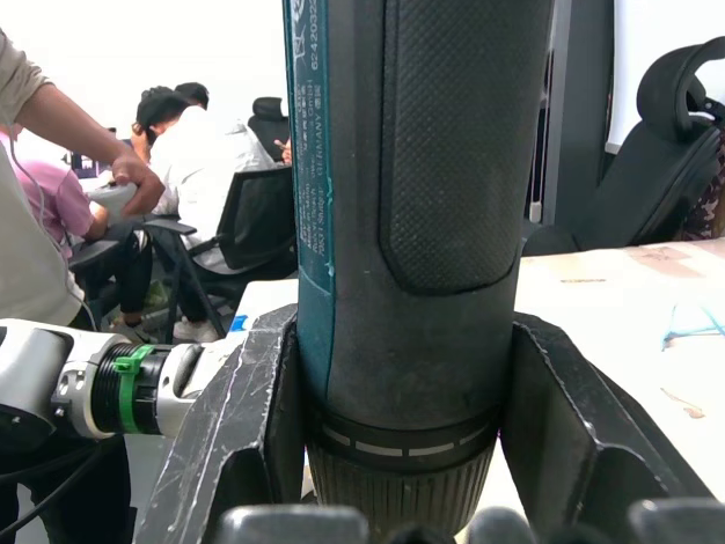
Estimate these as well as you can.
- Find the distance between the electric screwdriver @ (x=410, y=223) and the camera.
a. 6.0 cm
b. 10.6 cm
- a.
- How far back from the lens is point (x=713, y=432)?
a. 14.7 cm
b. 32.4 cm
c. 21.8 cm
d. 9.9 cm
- b.
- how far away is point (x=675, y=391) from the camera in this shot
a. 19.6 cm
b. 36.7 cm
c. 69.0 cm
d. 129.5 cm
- b.
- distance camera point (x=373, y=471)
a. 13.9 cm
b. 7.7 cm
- b.
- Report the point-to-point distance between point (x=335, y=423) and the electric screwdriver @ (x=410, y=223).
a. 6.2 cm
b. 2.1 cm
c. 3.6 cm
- c.
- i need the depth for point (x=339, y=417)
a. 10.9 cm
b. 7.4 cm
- b.
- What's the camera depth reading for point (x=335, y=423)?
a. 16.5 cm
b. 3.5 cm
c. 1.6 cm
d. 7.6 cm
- d.
